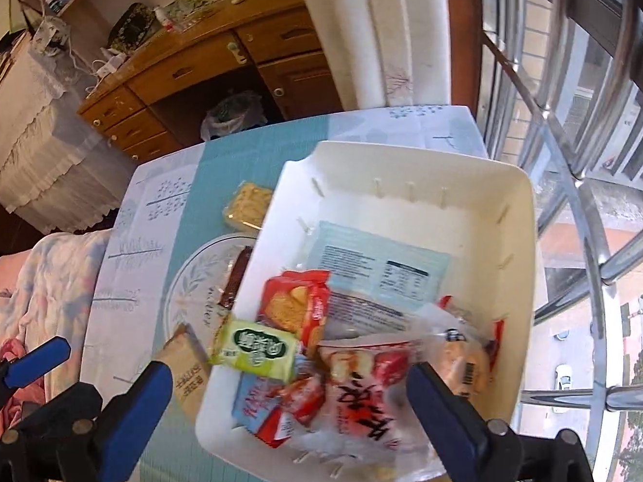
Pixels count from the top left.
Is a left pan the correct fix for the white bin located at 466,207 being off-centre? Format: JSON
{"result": "no"}

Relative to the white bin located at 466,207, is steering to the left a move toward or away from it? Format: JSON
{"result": "away from"}

